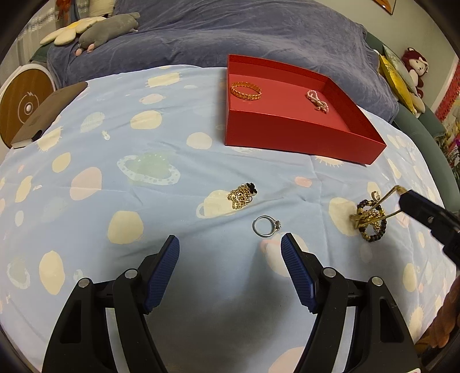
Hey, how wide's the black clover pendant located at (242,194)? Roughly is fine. 19 mm
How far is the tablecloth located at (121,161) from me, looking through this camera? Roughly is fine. 168 mm
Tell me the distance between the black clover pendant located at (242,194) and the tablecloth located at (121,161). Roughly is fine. 137 mm
